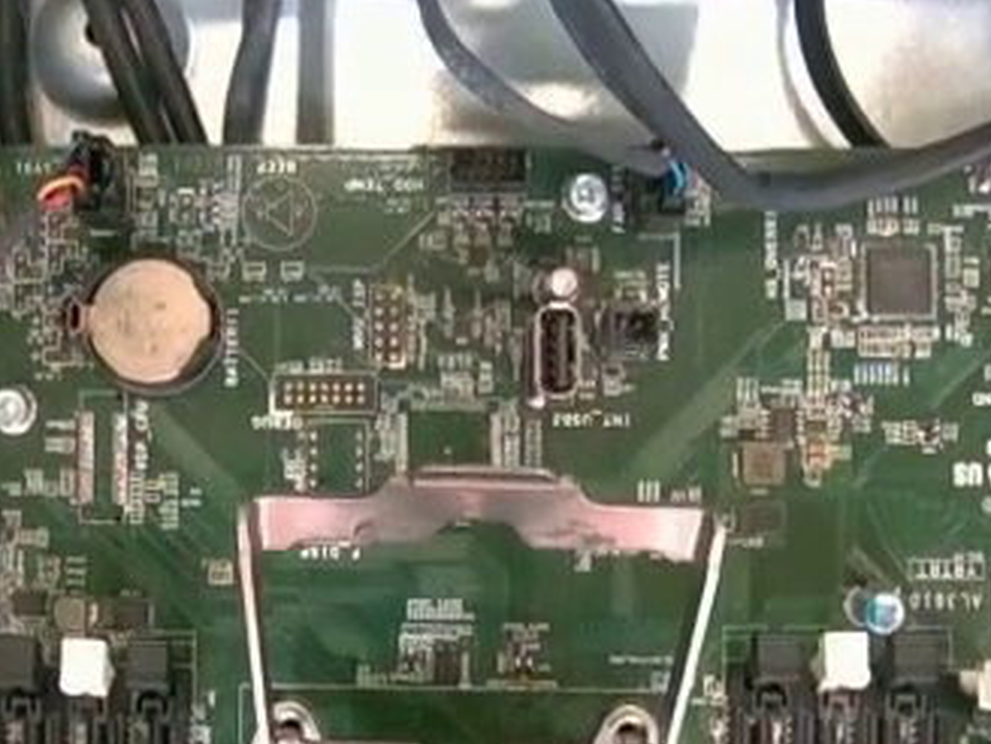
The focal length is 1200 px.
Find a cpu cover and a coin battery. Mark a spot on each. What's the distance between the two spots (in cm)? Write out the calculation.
Cpu cover: at (469, 521), depth: about 18.9 cm
Coin battery: at (158, 322), depth: about 19.3 cm
Offset in the image plane: about 5.9 cm
Depth offset = 19.3 - 18.9 = 0.4 cm
Distance = sqrt(offset in the image plane^2 + depth offset^2) = sqrt(5.9^2 + 0.4^2) = 5.9 cm
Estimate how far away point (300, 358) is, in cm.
19.8
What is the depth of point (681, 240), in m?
0.198
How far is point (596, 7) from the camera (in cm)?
14.3
